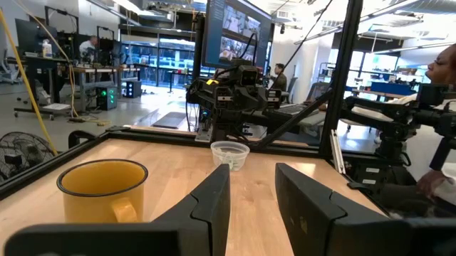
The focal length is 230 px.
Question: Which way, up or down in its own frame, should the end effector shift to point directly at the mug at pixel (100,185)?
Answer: down

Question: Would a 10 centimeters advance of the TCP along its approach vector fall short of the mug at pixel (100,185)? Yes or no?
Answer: yes

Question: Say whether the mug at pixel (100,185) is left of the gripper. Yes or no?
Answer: yes

